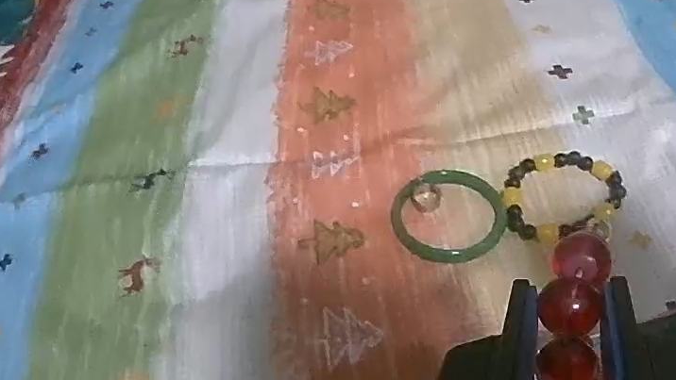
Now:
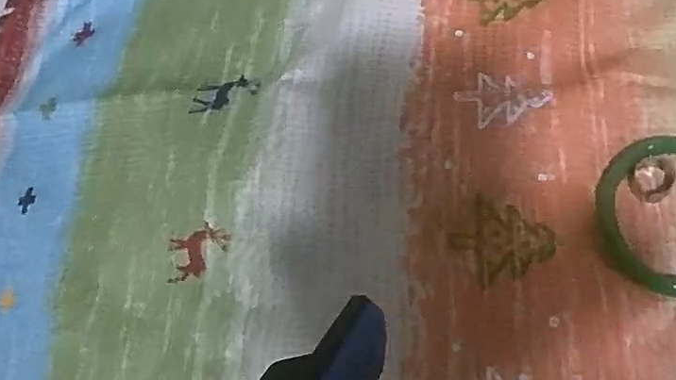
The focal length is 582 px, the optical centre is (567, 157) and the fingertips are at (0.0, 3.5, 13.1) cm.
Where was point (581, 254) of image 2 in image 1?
[382, 244]
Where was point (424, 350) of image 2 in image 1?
[285, 307]
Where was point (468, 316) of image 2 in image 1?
[312, 284]
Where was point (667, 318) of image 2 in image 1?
[442, 275]
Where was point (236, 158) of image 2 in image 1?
[161, 215]
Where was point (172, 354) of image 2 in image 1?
[121, 341]
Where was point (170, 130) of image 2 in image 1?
[114, 205]
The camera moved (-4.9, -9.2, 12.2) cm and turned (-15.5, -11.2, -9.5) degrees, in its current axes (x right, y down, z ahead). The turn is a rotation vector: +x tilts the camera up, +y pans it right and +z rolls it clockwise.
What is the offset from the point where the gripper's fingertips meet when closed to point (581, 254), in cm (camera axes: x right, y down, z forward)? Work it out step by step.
Match in image 1: (382, 244)
Lens distortion: small
Without the rotation = (382, 244) rotated by (15.5, 11.2, 9.5) degrees = (503, 64)
Shift in y = 64 - 254 = -190 px
Pixels from centre = 64 - 157 = -93 px
Depth = (focal length × move down - pixels from centre × move ahead) / shift = (582 × (-9.2) - (-93) × 12.2) / (-190) = (-5354.4 - (-1134.6)) / (-190) = -4219.8 / (-190) = 22.2 cm
Right of the camera = (x - centre x) × depth / focal length = (581 - 567) × 22.2 / 582 = 0.5 cm
Down from the camera = (y - centre y) × depth / focal length = (254 - 157) × 22.2 / 582 = 3.7 cm
From the fingertips = (right, down, depth) - fingertips = (0.5, 3.7, 22.2) - (0.0, 3.5, 13.1) = (0.5, 0.2, 9.1) cm
Between the fingers? no
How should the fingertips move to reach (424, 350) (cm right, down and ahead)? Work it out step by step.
Match in image 1: (285, 307)
Lens distortion: large, but it has little effect on this depth
Without the rotation = (285, 307) rotated by (15.5, 11.2, 9.5) degrees = (413, 107)
Shift in y = 107 - 350 = -243 px
Pixels from centre = 107 - 157 = -50 px
Depth = (focal length × move down - pixels from centre × move ahead) / shift = (582 × (-9.2) - (-50) × 12.2) / (-243) = (-5354.4 - (-610)) / (-243) = -4744.4 / (-243) = 19.5 cm
Right of the camera ≈ -5.1 cm
Down from the camera ≈ 6.9 cm
From the fingertips = (right, down, depth) - fingertips = (-5.1, 6.9, 19.5) - (0.0, 3.5, 13.1) = (-5.1, 3.4, 6.4) cm
Between the fingers? no
